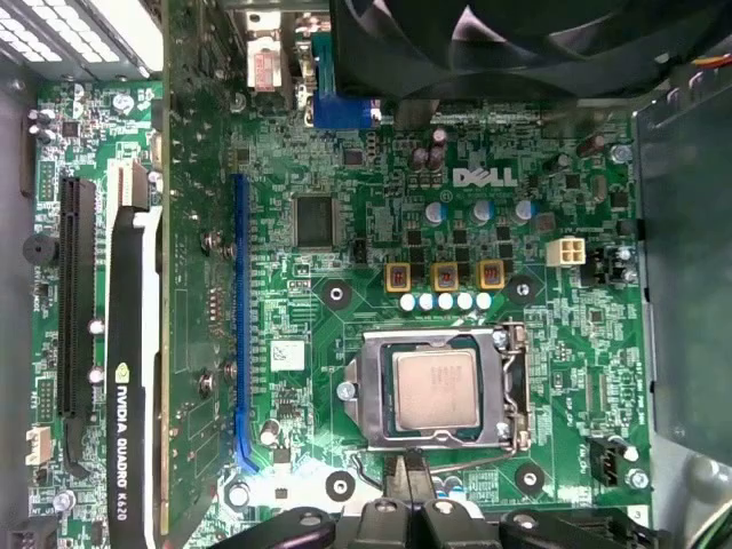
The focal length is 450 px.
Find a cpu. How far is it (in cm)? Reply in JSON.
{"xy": [435, 387], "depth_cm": 17.4}
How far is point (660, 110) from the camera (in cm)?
18.2
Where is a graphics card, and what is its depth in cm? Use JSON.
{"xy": [130, 389], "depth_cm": 10.6}
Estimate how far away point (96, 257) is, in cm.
17.5
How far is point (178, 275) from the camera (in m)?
0.113
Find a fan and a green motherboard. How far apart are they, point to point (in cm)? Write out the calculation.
Fan: pixel (503, 46), depth ≈ 12.3 cm
Green motherboard: pixel (344, 159), depth ≈ 18.3 cm
Difference across the image ≈ 4.9 cm
Depth difference = 18.3 − 12.3 = 6.0 cm
Straight-line distance = √(difference across the image² + depth difference²) = √(4.9² + 6.0²) = 7.7 cm
